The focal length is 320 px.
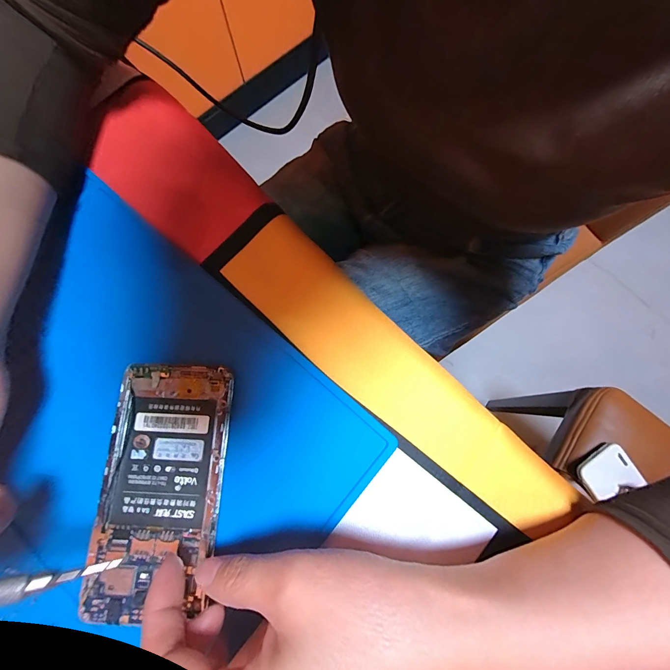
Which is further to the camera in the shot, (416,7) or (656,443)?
(656,443)

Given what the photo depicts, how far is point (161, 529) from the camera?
0.183m

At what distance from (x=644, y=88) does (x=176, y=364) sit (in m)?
0.267

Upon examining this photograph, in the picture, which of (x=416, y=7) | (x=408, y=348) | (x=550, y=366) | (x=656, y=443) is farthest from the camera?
(x=550, y=366)

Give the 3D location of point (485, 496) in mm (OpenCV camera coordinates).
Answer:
(90, 98, 191)

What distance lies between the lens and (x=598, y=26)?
0.390 feet

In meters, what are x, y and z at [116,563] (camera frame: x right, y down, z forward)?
(-0.122, 0.128, 0.177)

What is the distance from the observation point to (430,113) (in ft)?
0.649

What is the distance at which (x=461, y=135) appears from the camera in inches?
7.85

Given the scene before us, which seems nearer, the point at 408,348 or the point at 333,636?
the point at 333,636

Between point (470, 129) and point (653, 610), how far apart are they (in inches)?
9.78

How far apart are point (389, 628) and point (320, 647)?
1.04 inches

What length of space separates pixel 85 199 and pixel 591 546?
1.265 feet

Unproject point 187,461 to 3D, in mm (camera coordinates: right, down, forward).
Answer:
(-89, 77, 193)

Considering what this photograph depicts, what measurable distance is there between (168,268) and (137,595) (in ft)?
0.647

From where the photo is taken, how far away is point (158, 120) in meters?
0.268

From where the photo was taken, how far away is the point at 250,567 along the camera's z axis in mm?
145

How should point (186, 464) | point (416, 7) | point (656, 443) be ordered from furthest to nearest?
point (656, 443)
point (186, 464)
point (416, 7)

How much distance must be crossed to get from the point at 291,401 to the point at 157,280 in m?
0.128

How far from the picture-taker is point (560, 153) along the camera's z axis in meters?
0.165

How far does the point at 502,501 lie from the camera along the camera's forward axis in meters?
0.190

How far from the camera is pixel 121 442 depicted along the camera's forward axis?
19.4 centimetres

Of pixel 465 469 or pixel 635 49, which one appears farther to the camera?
pixel 465 469
